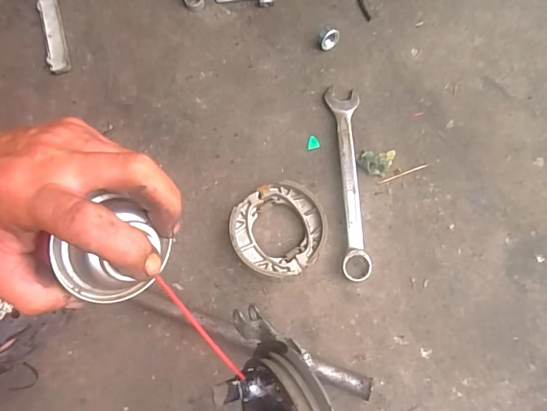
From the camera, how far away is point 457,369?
1.354ft

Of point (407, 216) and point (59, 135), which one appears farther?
point (407, 216)

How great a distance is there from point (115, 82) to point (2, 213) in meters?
0.39

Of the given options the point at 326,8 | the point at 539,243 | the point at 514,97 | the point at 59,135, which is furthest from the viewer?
the point at 326,8

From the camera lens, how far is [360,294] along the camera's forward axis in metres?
0.45

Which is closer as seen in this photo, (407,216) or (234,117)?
(407,216)

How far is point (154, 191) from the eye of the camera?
21.9cm

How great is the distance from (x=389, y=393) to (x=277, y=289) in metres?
0.15

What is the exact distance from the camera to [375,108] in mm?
521

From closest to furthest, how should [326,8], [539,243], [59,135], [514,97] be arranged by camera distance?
[59,135] → [539,243] → [514,97] → [326,8]

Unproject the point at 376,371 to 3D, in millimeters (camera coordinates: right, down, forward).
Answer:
(100, 162, 416)

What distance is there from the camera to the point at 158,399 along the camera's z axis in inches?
16.19

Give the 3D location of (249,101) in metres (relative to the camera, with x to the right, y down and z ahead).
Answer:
(-0.028, -0.124, 0.532)

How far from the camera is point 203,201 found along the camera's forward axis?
489 mm

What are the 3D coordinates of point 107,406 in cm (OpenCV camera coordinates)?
(-16.0, 19.3, 41.1)

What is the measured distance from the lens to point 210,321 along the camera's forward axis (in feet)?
1.37

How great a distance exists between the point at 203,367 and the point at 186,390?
0.03 meters

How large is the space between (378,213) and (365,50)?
8.41 inches

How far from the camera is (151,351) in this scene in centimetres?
43.0

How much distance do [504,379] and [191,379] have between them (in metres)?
0.30

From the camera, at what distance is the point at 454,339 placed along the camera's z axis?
1.390 ft

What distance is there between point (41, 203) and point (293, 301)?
11.62 inches

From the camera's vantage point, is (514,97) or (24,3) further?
(24,3)
